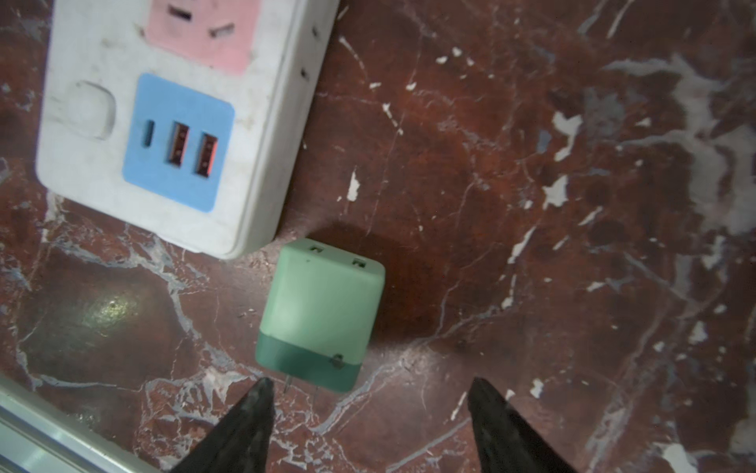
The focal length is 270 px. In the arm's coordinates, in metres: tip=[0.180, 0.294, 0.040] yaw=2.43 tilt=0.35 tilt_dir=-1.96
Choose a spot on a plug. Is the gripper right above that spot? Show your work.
Plug: pixel (323, 316)
Spot straight below the gripper: (372, 344)
Gap right in the image ≈ -0.016 m
Gap up in the image ≈ 0.023 m
Image right, in the arm's axes = (cos(yaw), sin(yaw)) = (cos(2.43), sin(2.43)) = (-0.757, 0.653)
Image up, in the arm's axes = (-sin(yaw), cos(yaw)) = (-0.653, -0.757)
Move = gap right × image right + gap up × image up = -0.016 × (-0.757, 0.653) + 0.023 × (-0.653, -0.757) = (-0.003, -0.028) m
Target = tip + move = (0.180, 0.294) + (-0.003, -0.028) = (0.177, 0.266) m
Length of the move = √((-0.003)² + (-0.028)²) = 0.028 m
Lined up (within 0.02 m)? 0.028 ≥ 0.02, so no
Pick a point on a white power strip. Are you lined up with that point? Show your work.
White power strip: pixel (163, 123)
Spot straight below the gripper: (372, 344)
Gap right in the image ≈ -0.065 m
Gap up in the image ≈ 0.086 m
Image right, in the arm's axes = (cos(yaw), sin(yaw)) = (cos(2.43), sin(2.43)) = (-0.757, 0.653)
Image up, in the arm's axes = (-sin(yaw), cos(yaw)) = (-0.653, -0.757)
Move = gap right × image right + gap up × image up = -0.065 × (-0.757, 0.653) + 0.086 × (-0.653, -0.757) = (-0.007, -0.108) m
Target = tip + move = (0.180, 0.294) + (-0.007, -0.108) = (0.173, 0.186) m
Length of the move = √((-0.007)² + (-0.108)²) = 0.108 m
Lined up (within 0.02 m)? 0.108 ≥ 0.02, so no
